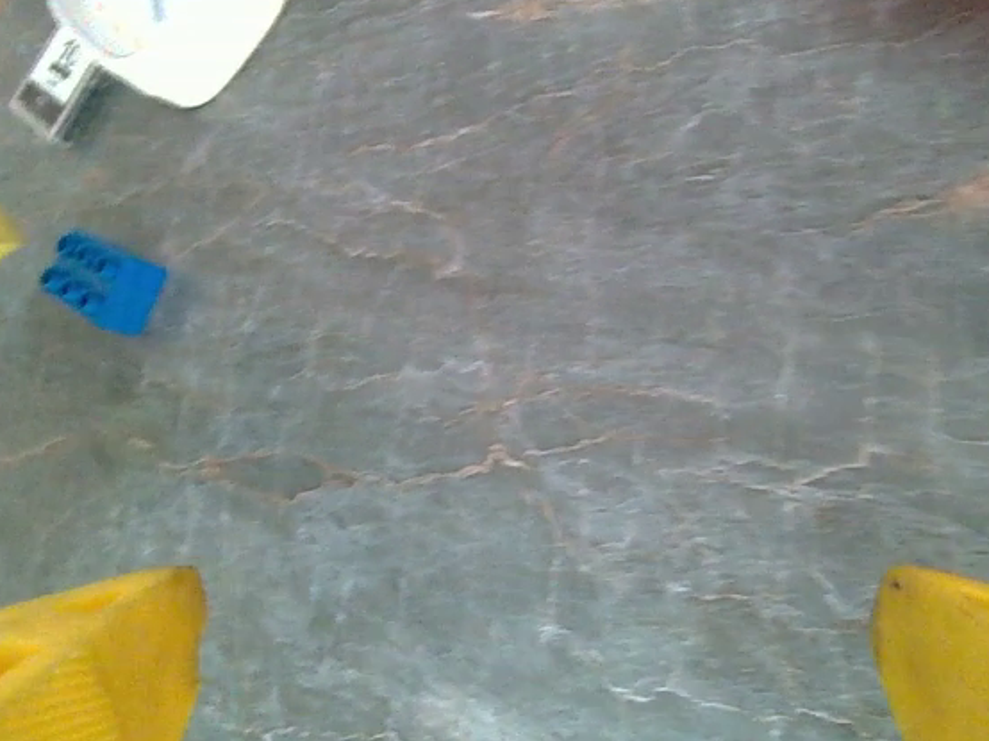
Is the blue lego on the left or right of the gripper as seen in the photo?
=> left
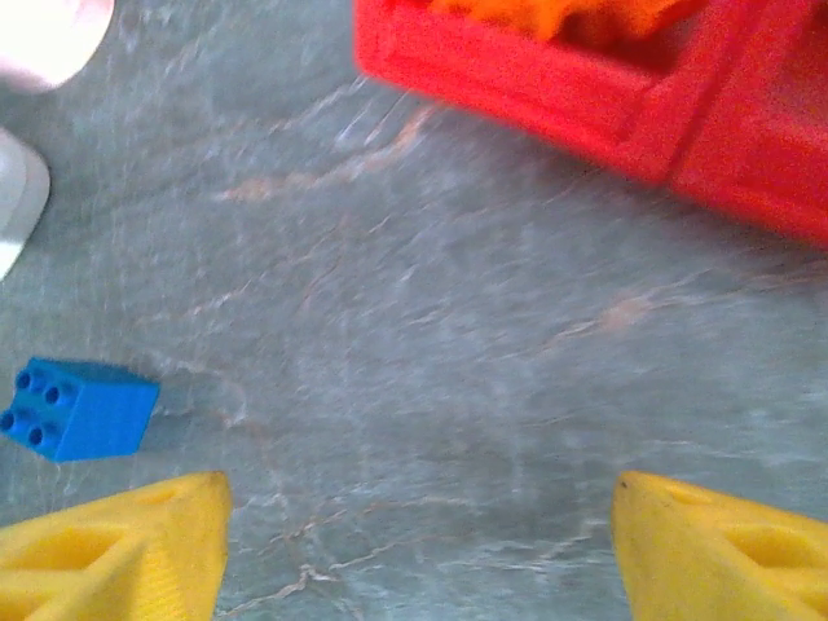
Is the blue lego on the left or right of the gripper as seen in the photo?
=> left
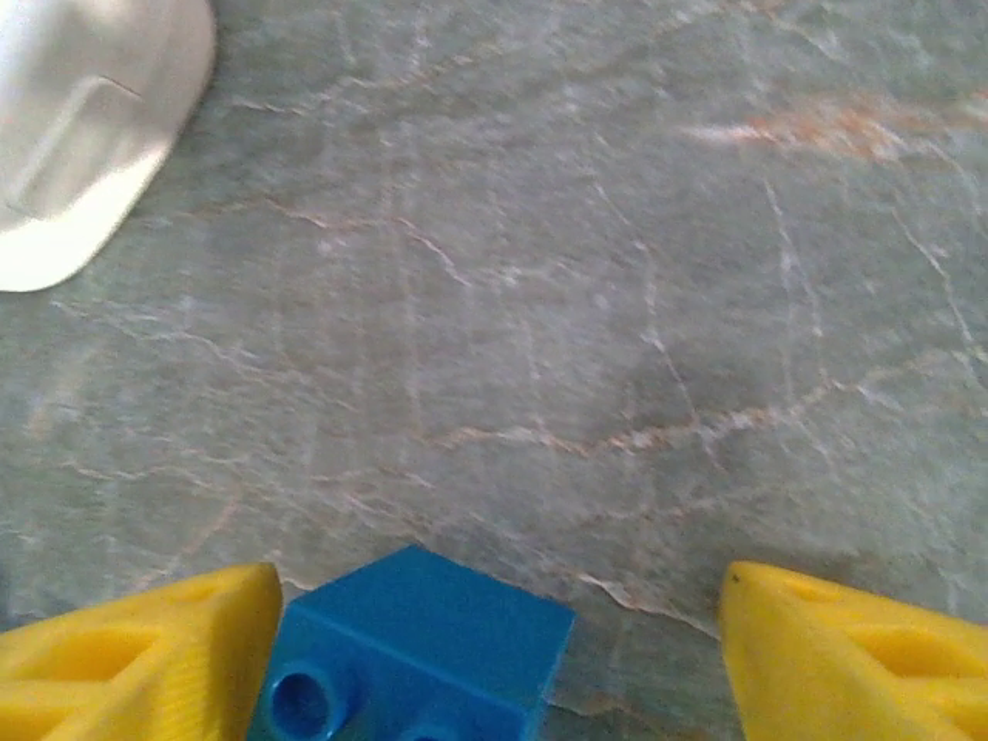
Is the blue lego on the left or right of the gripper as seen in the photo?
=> left
